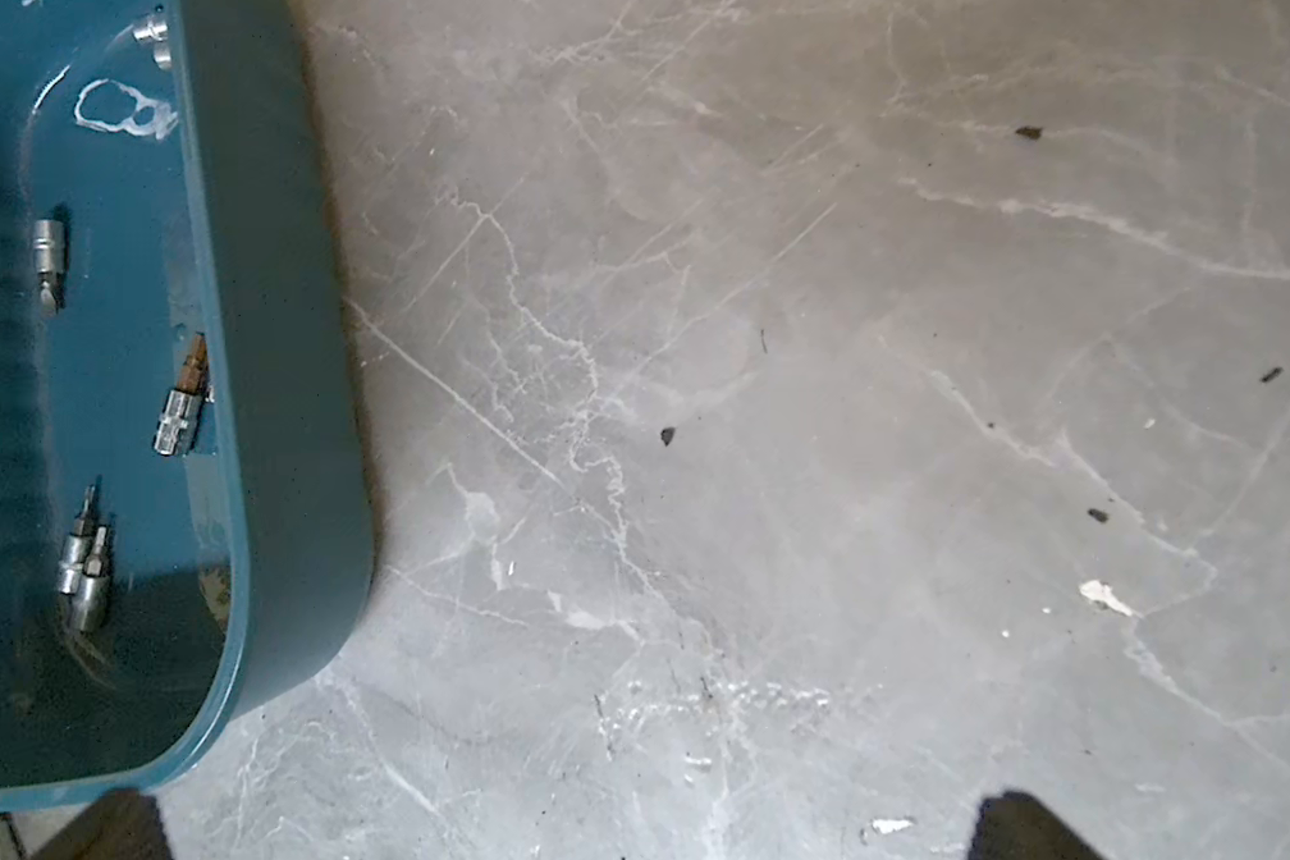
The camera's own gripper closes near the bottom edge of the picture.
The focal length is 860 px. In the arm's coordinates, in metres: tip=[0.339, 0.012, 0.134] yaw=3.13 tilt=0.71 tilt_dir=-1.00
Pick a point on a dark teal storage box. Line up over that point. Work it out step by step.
Dark teal storage box: at (0, 103)
Going straight down, the gripper lands at: (779, 626)
Gap right in the picture: about -0.279 m
Gap up in the picture: about 0.158 m
Picture right, in the arm's axes = (cos(yaw), sin(yaw)) = (cos(3.13), sin(3.13)) = (-1.000, 0.012)
Picture up, in the arm's axes = (-sin(yaw), cos(yaw)) = (-0.012, -1.000)
Move = gap right * picture right + gap up * picture up = -0.279 * (-1.000, 0.012) + 0.158 * (-0.012, -1.000) = (0.277, -0.161) m
Target = tip + move = (0.339, 0.012) + (0.277, -0.161) = (0.616, -0.149) m
Distance to move = sqrt(0.277^2 + (-0.161)^2) = 0.320 m
Already lined up (within 0.02 m)? 0.320 >= 0.02, so no
